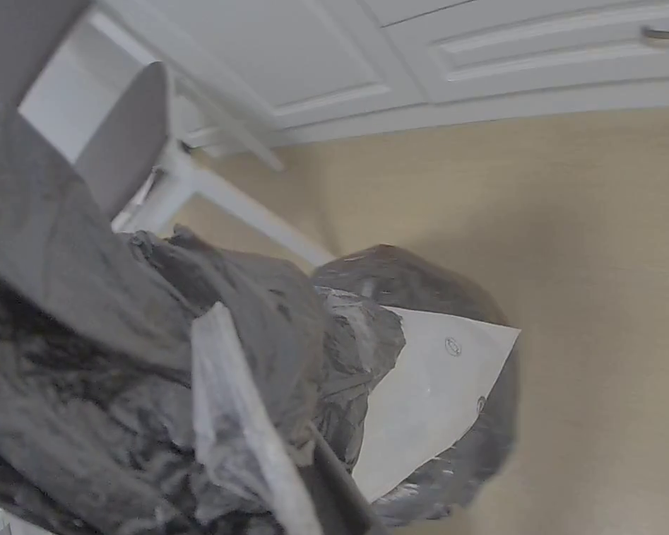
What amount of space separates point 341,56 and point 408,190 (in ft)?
0.897

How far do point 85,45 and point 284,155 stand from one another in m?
0.587

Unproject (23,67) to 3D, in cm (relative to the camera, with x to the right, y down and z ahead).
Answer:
(-56.6, -36.5, 45.6)

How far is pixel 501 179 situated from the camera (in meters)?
0.592

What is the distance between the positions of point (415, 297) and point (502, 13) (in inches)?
15.01

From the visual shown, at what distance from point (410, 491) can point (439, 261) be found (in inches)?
15.52

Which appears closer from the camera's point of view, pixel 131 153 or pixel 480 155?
pixel 131 153

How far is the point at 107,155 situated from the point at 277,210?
1.523 ft

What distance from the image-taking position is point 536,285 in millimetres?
514

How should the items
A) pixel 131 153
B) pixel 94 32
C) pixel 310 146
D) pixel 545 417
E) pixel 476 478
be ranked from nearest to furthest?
1. pixel 476 478
2. pixel 131 153
3. pixel 545 417
4. pixel 94 32
5. pixel 310 146

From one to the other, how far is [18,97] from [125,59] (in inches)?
10.70

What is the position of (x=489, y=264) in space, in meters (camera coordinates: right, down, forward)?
(0.239, -0.001, 0.565)

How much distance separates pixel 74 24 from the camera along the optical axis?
465mm

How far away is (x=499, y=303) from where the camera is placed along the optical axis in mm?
537

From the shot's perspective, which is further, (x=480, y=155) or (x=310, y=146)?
(x=310, y=146)

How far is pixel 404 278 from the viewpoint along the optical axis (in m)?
0.348

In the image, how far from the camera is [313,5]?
45.8 centimetres

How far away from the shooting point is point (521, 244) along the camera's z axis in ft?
1.789

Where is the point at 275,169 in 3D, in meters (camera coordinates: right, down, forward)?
(-0.148, -0.252, 0.918)

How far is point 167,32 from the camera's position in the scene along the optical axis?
1.858 ft

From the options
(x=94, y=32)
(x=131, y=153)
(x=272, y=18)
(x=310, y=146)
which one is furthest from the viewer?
(x=310, y=146)

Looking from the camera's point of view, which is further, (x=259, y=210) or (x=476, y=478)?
(x=259, y=210)

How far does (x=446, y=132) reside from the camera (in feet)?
2.231
